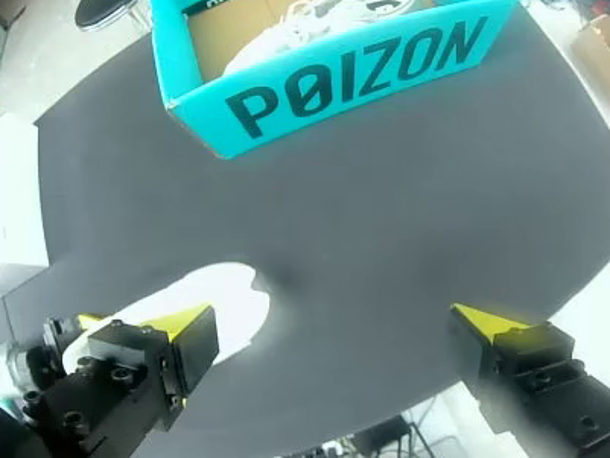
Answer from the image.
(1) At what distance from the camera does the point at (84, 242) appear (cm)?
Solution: approximately 42.9 cm
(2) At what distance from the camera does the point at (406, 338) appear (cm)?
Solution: approximately 36.3 cm
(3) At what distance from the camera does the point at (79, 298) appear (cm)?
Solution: approximately 42.2 cm
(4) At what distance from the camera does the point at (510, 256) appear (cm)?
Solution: approximately 35.5 cm
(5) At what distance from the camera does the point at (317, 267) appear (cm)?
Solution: approximately 38.4 cm
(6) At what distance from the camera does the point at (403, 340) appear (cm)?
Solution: approximately 36.3 cm
